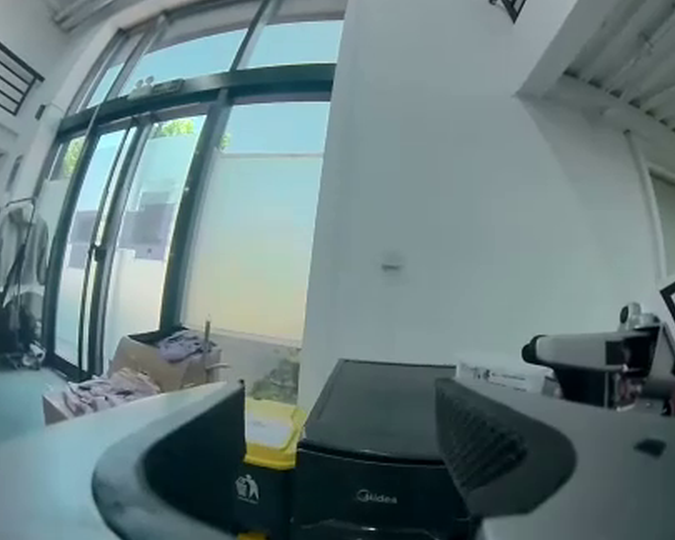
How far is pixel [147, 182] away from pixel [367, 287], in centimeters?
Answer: 192.0
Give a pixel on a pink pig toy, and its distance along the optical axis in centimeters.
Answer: Not in this picture
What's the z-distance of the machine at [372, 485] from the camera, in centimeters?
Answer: 25.1
